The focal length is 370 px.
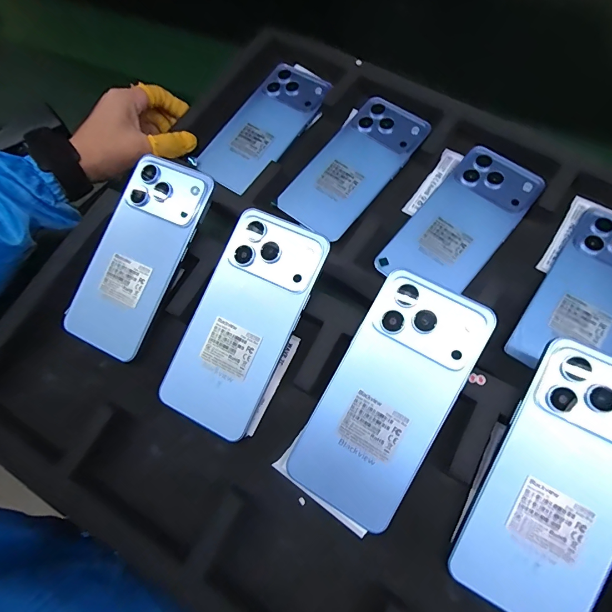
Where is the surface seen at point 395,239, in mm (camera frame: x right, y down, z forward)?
(82, -61, 335)

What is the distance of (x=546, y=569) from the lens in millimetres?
214

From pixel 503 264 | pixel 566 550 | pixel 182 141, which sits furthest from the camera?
pixel 182 141

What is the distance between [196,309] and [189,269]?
3.6 cm

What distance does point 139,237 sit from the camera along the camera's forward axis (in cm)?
30.4

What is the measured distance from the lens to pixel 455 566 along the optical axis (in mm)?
223

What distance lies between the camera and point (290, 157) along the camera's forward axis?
37.5 centimetres

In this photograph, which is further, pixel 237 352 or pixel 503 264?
pixel 503 264

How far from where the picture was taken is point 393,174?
0.360m

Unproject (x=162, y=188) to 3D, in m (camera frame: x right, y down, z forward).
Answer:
(-0.119, -0.097, 0.304)

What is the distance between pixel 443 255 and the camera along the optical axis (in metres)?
0.325

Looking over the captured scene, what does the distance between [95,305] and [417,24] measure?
69.8cm

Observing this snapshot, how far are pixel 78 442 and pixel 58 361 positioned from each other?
76mm

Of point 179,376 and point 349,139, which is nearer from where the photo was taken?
point 179,376

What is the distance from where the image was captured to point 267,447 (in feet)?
0.884

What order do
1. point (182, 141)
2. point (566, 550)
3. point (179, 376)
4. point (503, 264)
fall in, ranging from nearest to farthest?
1. point (566, 550)
2. point (179, 376)
3. point (503, 264)
4. point (182, 141)

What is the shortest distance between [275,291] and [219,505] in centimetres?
14.9

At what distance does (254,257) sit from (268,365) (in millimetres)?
81

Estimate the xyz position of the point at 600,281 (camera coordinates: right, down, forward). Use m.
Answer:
(0.243, -0.020, 0.304)

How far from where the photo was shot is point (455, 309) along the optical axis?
0.804 feet

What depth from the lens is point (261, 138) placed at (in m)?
0.388

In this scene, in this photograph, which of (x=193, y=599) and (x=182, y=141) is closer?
(x=193, y=599)

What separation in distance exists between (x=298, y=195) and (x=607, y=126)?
69.8cm
